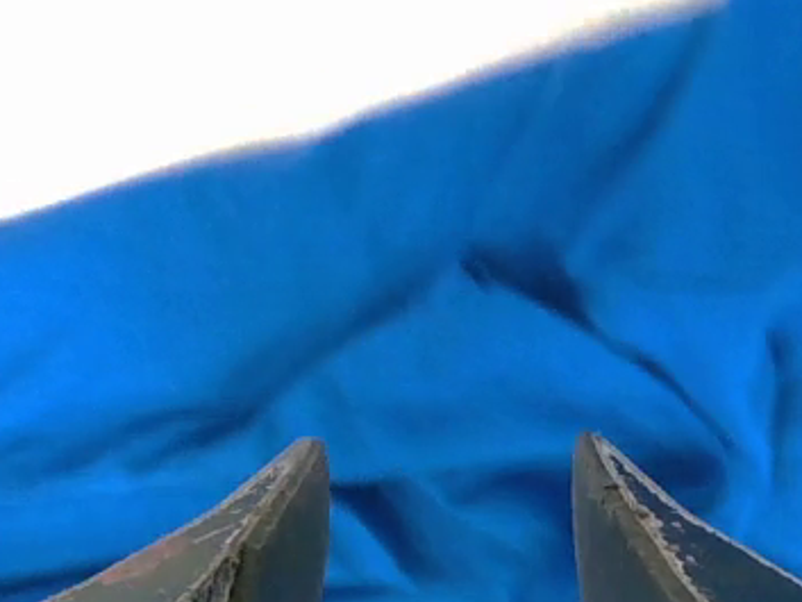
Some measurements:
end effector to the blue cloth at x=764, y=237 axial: 5.3 cm
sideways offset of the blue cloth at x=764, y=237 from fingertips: right: 6.4 cm
